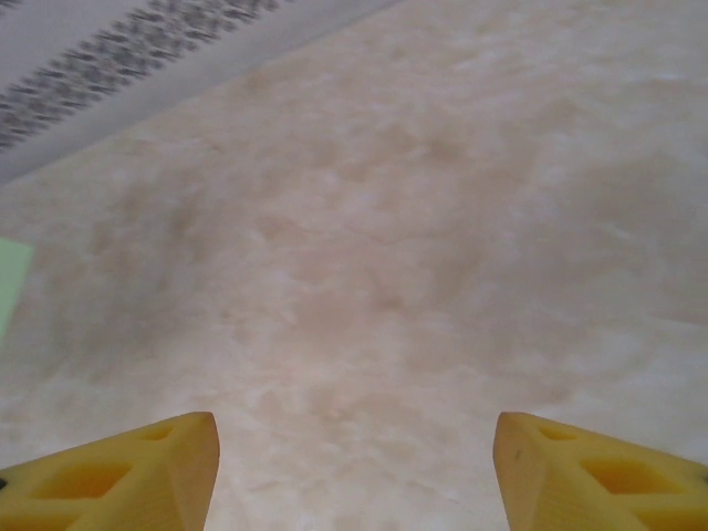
<question>does the gripper need to shift right to line up with the green paper at (16, 254)</question>
<answer>no</answer>
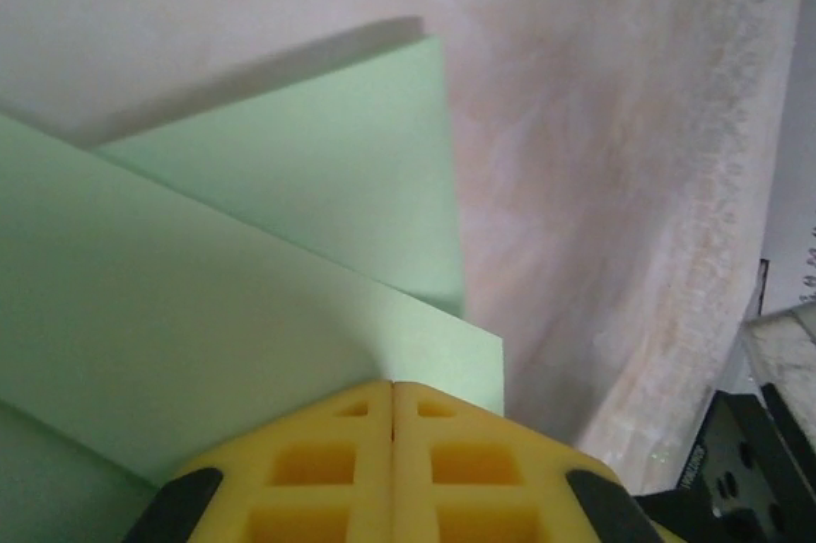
<question>does the gripper need to shift right to line up with the green paper at (140, 320)</question>
<answer>no</answer>
